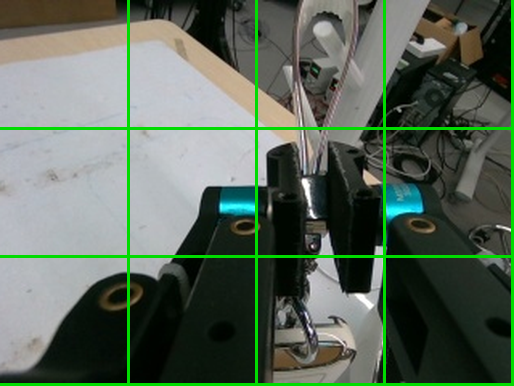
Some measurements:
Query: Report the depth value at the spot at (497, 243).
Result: About 119.7 cm from the camera.
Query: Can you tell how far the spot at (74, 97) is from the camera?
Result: 40.1 cm, roughly.
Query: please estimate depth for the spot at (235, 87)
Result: It's about 49.6 cm away.
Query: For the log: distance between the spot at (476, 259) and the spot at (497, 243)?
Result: Estimated: 141.8 cm.
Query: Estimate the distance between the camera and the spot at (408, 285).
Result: Maybe 6.5 cm.
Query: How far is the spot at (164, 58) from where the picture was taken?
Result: Maybe 48.9 cm.
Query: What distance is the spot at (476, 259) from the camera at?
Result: Close to 6.1 cm.
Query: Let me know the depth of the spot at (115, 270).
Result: It's roughly 27.6 cm from the lens.
